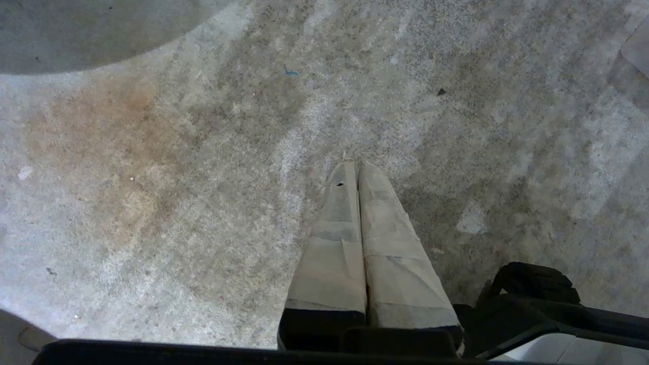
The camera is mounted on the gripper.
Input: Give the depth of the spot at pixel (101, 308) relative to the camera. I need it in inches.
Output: 22.6 inches
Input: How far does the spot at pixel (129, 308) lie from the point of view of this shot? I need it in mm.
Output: 575 millimeters
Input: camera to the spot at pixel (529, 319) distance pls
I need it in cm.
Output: 32.7 centimeters
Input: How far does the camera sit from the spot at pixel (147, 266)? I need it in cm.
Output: 56.3 centimeters
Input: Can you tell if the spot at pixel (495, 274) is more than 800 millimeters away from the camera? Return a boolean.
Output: false
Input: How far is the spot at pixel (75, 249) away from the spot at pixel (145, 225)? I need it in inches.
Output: 5.2 inches
